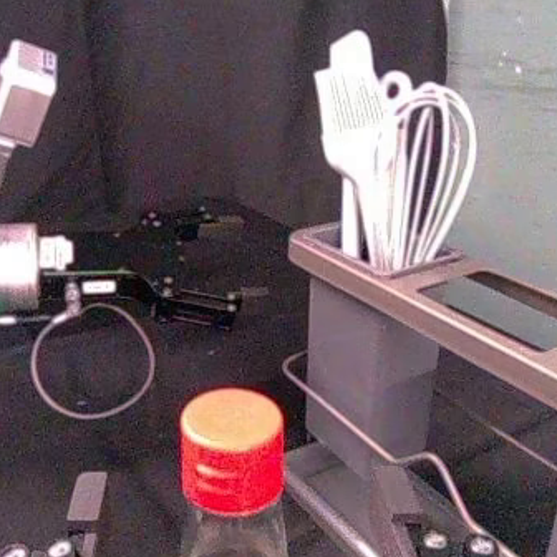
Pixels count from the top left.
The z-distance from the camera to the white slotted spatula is 34.3 centimetres.
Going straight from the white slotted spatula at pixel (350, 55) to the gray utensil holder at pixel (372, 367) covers 16.2 centimetres.
